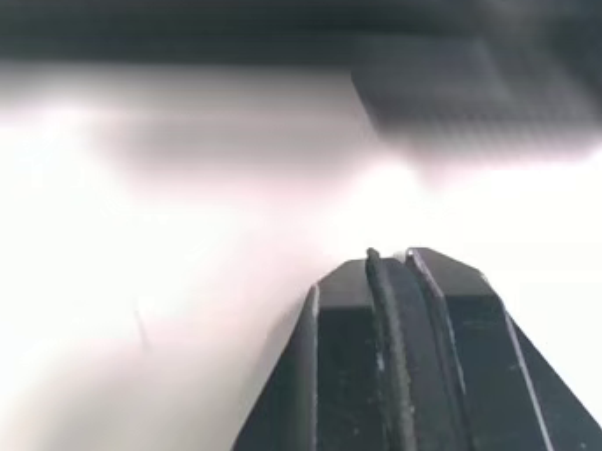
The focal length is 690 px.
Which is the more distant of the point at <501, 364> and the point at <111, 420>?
Of the point at <501, 364> and the point at <111, 420>, the more distant from the viewpoint is the point at <111, 420>.

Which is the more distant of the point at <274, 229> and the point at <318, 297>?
Of the point at <274, 229> and the point at <318, 297>, the more distant from the viewpoint is the point at <274, 229>.

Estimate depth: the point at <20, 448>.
The point at <20, 448> is at a depth of 9.3 cm.

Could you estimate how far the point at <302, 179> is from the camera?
The point at <302, 179> lies at roughly 10.3 cm from the camera.

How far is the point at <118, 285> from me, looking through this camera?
The depth of the point at <118, 285> is 10.0 cm.

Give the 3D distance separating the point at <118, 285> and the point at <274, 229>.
The distance separating the point at <118, 285> and the point at <274, 229> is roughly 2.4 cm.

